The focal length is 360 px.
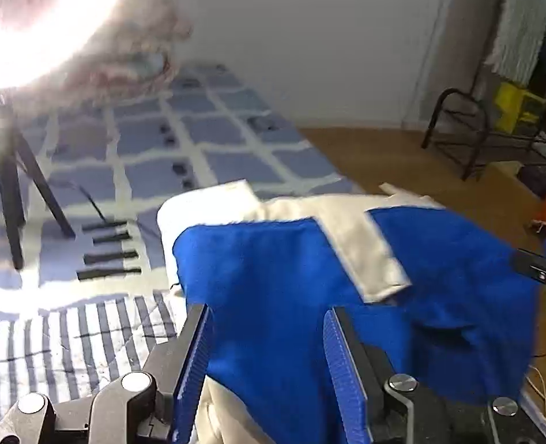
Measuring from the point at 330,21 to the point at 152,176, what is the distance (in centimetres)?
128.9

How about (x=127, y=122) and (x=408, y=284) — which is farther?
(x=127, y=122)

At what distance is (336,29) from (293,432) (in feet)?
5.48

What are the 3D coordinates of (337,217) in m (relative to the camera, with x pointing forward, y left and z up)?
(0.319, -0.059, 0.004)

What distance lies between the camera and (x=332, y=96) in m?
1.70

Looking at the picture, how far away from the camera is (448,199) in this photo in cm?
144.5

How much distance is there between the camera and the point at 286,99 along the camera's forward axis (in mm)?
1609

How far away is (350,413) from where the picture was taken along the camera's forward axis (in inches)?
3.10

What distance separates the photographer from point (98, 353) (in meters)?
0.30

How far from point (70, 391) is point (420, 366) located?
0.31 m

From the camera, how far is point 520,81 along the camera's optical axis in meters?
1.56

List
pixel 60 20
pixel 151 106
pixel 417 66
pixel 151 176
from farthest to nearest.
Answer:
pixel 417 66 > pixel 151 106 > pixel 151 176 > pixel 60 20

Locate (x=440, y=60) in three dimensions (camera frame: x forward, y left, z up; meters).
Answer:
(1.804, -1.026, 0.985)

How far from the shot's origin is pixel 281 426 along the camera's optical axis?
17.7cm

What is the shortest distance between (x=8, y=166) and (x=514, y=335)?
55.6 cm

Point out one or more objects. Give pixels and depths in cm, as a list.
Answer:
- garment [292,322]: 22.9 cm
- blue checked sheet [159,138]: 69.6 cm
- tripod [15,189]: 34.7 cm

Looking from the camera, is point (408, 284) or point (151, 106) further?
point (151, 106)

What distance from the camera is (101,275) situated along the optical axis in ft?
1.27
